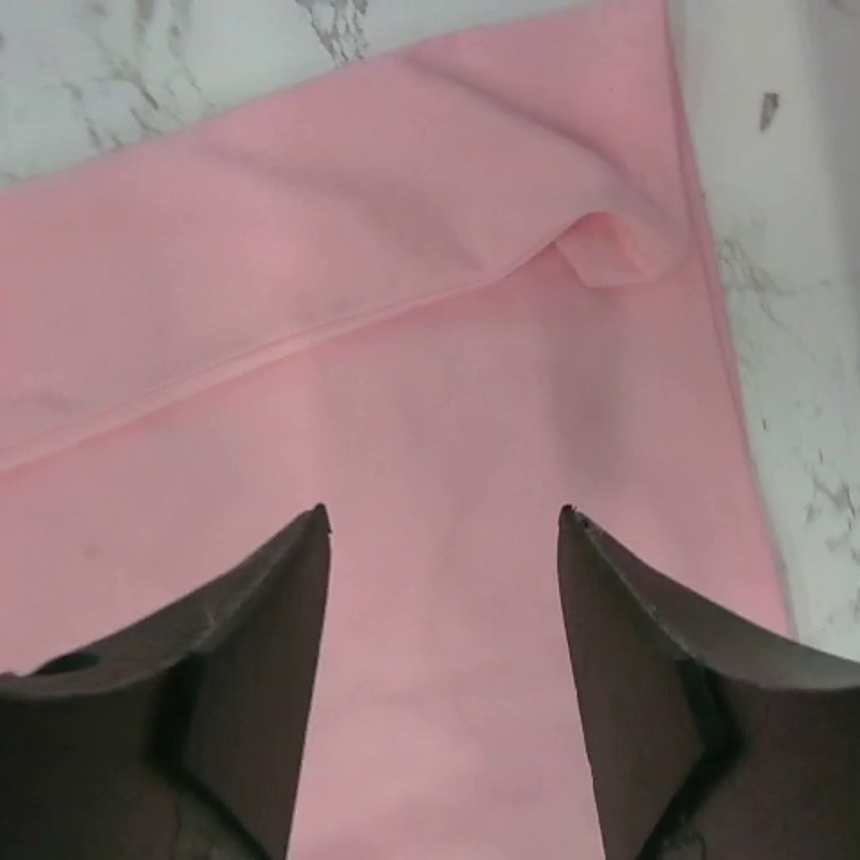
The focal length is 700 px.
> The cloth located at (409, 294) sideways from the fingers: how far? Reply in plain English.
Looks like 1.3 centimetres to the left.
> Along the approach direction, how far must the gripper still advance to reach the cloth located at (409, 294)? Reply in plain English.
The cloth located at (409, 294) is 12.6 centimetres ahead.
